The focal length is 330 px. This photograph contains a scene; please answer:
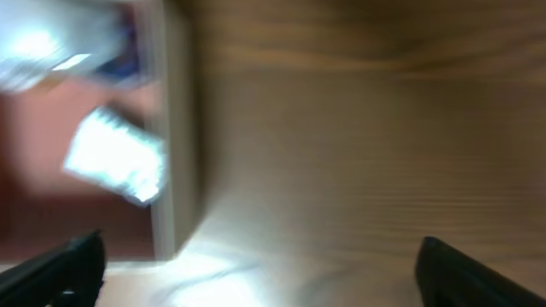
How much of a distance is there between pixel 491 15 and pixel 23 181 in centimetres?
46.4

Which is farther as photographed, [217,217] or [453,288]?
[217,217]

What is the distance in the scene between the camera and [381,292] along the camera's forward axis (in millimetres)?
316

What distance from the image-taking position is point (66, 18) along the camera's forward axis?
0.190 m

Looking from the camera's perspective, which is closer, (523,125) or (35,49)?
(35,49)

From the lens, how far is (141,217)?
0.312 meters

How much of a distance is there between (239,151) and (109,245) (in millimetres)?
143

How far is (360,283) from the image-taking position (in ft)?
1.036

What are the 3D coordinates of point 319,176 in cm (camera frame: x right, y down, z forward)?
(4.3, 2.1, 31.0)

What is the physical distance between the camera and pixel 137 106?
304 mm

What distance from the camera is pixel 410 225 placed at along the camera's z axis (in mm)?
312

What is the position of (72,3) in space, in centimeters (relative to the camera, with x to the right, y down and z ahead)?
(-12.7, -9.5, 19.8)

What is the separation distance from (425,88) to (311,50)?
4.25 inches

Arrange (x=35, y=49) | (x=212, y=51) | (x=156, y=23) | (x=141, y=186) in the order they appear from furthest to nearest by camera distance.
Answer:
(x=212, y=51) > (x=141, y=186) > (x=156, y=23) > (x=35, y=49)

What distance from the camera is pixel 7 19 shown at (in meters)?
0.165

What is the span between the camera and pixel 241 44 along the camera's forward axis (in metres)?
0.303

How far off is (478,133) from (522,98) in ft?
0.160

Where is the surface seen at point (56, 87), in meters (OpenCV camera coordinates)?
(-0.209, -0.064, 0.304)

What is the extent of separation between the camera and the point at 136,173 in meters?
0.282

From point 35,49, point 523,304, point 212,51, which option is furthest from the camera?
point 212,51

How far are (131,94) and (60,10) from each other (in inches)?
4.73

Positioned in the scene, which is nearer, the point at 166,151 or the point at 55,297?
the point at 55,297

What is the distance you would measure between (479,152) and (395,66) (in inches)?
4.26
